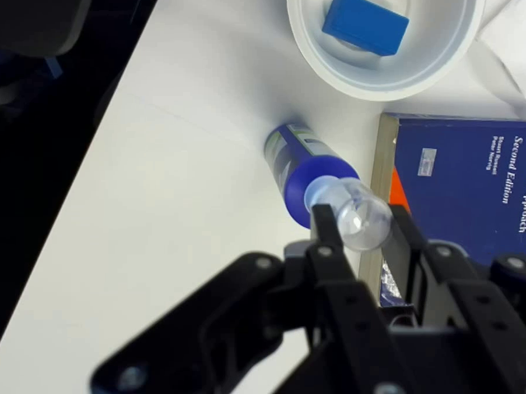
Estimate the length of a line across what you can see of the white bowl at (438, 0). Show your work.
True size: about 14.5 cm
Endpoints: (295, 38), (473, 38)
Apparent size = 473 - 295 = 178 px
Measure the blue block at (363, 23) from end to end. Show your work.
True size: about 6.6 cm
Endpoints: (328, 9), (401, 39)
Apparent size = sqrt((401 - 328)^2 + (39 - 9)^2) = 79 px
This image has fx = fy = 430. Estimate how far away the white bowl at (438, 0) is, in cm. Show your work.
Depth = focal length * true size / apparent size = 430 * 14.5 / 178 = 35.0 cm
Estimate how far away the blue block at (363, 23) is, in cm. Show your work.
Depth = focal length * true size / apparent size = 430 * 6.6 / 79 = 35.9 cm
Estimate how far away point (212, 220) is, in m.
0.429
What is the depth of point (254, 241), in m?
0.442
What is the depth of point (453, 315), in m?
0.098
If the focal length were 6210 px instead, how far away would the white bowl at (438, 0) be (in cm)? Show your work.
Depth = focal length * true size / apparent size = 6210 * 14.5 / 178 = 505.9 cm
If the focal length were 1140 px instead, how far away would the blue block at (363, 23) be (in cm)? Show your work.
Depth = focal length * true size / apparent size = 1140 * 6.6 / 79 = 95.2 cm
